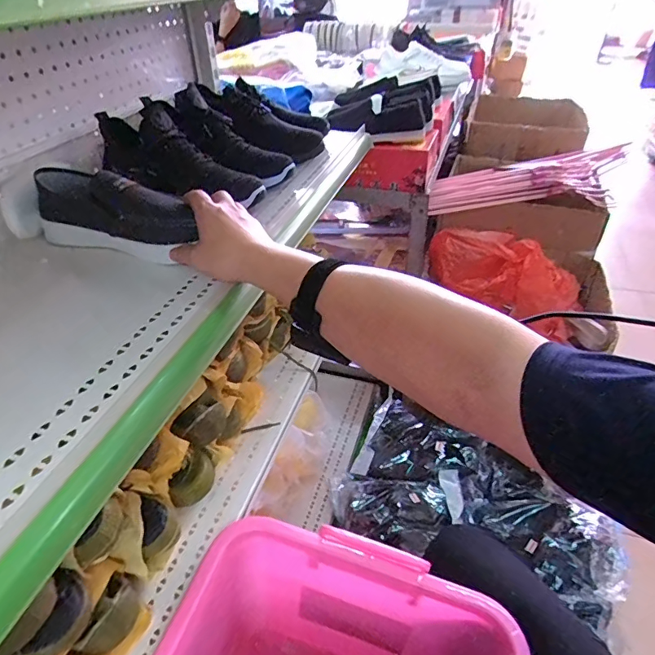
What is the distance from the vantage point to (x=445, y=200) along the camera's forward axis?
1299 millimetres

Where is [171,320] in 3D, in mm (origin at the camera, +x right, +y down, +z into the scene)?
(-155, -7, 459)

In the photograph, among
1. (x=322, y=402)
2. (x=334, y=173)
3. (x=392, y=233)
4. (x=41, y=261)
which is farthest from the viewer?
(x=392, y=233)

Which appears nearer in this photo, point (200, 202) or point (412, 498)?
point (200, 202)

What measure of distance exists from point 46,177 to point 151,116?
0.154 meters

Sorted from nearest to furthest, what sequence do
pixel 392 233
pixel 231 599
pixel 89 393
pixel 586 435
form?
pixel 586 435 < pixel 89 393 < pixel 231 599 < pixel 392 233

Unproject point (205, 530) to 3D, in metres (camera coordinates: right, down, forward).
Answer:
(-0.165, 0.275, 0.624)

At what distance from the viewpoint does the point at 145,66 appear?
0.791 metres

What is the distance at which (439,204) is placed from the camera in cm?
130.4

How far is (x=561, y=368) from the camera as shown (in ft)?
0.928

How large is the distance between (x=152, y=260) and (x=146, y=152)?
17.4cm

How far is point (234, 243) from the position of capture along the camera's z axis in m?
0.468

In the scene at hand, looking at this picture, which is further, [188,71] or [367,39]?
[367,39]

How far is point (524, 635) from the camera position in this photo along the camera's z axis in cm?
52.9

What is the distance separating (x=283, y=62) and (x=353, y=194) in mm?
363

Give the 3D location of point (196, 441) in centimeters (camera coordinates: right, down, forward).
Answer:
(-18.2, 15.9, 64.3)

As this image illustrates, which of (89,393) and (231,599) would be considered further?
(231,599)

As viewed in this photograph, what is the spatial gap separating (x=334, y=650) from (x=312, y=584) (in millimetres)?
190

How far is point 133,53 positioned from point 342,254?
131.8 centimetres

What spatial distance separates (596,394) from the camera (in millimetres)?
263

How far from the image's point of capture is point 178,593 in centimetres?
55.8

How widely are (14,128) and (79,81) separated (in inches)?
5.33

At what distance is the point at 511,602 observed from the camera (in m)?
0.566
